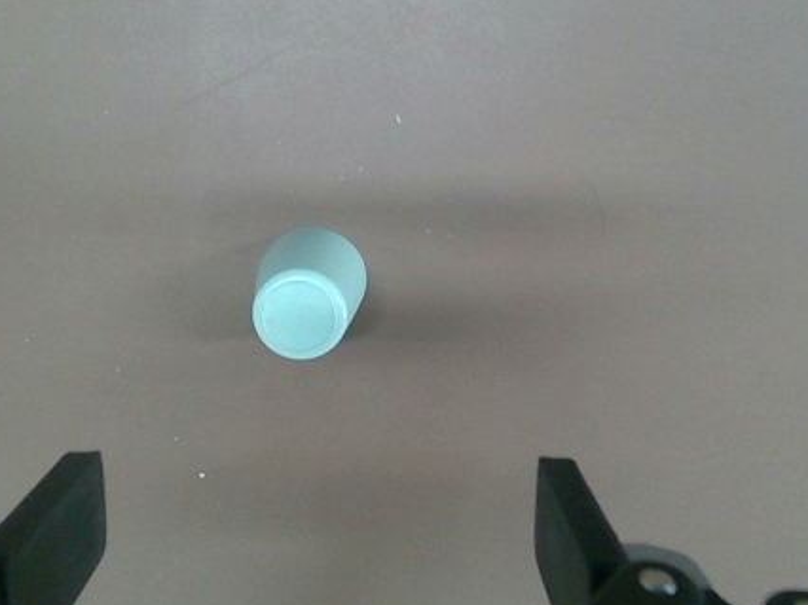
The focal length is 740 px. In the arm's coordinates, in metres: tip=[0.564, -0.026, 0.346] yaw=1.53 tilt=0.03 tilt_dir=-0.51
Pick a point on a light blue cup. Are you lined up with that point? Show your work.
Light blue cup: at (310, 272)
Going straight down, the gripper lands at: (361, 224)
Offset right in the picture ≈ -0.028 m
Offset up in the picture ≈ -0.014 m
Picture right, in the arm's axes = (cos(yaw), sin(yaw)) = (cos(1.53), sin(1.53)) = (0.041, 0.999)
Picture up, in the arm's axes = (-sin(yaw), cos(yaw)) = (-0.999, 0.041)
Move = offset right × picture right + offset up × picture up = -0.028 × (0.041, 0.999) + (-0.014) × (-0.999, 0.041) = (0.013, -0.029) m
New position = tip + move = (0.564, -0.026) + (0.013, -0.029) = (0.577, -0.055) m
Distance to move = √(0.013² + (-0.029)²) = 0.032 m
Lined up (within 0.02 m)? 0.032 ≥ 0.02, so no
